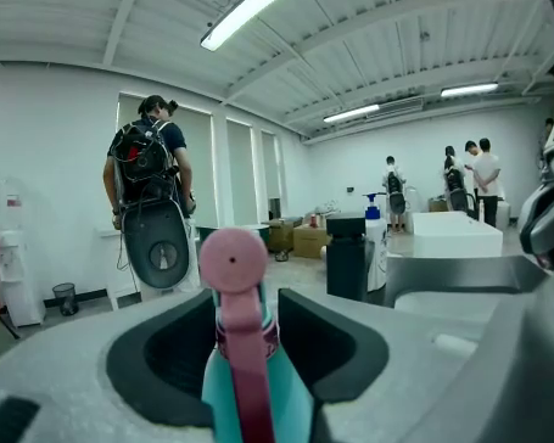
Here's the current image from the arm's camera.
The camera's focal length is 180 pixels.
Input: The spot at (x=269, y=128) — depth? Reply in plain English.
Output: It's roughly 3.82 meters from the lens.
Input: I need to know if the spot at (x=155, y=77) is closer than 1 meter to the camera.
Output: No
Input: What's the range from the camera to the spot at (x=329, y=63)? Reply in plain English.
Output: Approximately 2.12 meters.
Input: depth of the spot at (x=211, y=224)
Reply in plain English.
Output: Depth: 2.79 meters.
